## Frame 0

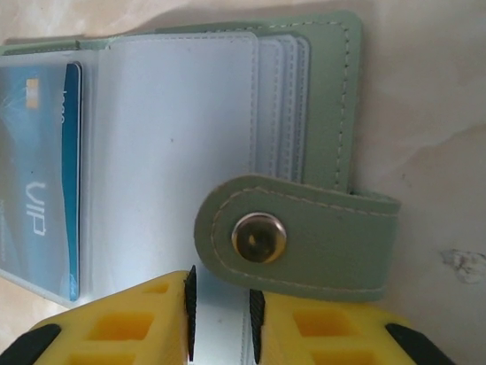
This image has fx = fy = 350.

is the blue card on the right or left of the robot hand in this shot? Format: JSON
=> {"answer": "left"}
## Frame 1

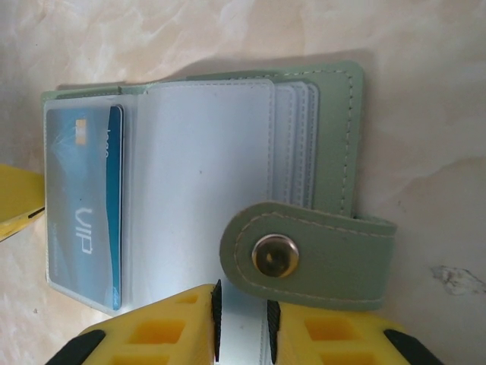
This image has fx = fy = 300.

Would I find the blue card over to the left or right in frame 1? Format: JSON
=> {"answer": "left"}
